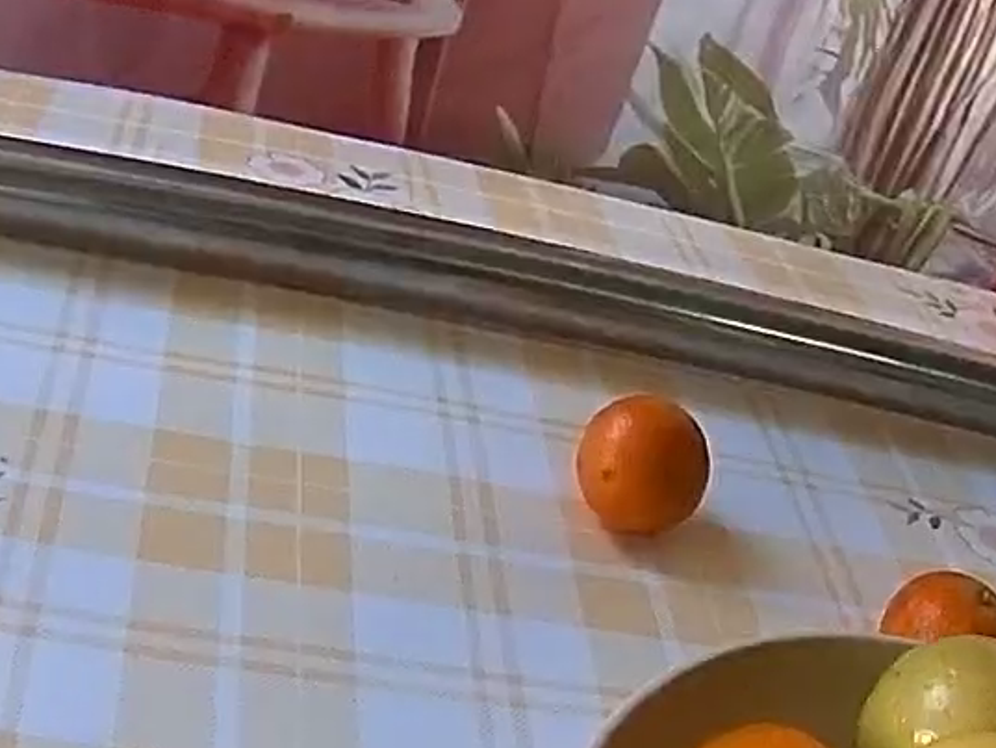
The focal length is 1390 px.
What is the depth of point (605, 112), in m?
0.824
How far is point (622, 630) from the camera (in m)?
0.326
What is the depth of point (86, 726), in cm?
26.4
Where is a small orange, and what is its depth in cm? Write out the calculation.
Position in the image: (646, 461)
Edges: (642, 396), (642, 535)
Size in pixels = 535 − 396 = 139 px
True size ≈ 3.5 cm
Distance from the camera = focal length × true size ÷ size in pixels = 1390 × 3.5 ÷ 139 = 35.0 cm
